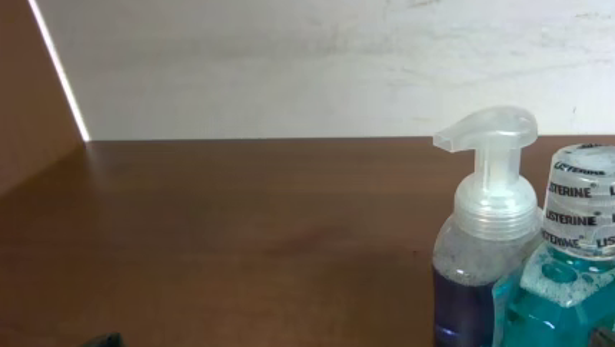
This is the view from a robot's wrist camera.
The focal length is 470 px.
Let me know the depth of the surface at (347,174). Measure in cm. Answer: It's about 55.3 cm away.
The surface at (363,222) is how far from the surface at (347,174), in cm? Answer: My estimate is 10.9 cm.
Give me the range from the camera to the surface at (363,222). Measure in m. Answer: Roughly 0.455 m from the viewpoint.
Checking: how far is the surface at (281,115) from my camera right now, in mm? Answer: I'd estimate 666 mm.
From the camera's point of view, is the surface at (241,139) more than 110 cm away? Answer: no
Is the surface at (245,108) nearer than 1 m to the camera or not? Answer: yes
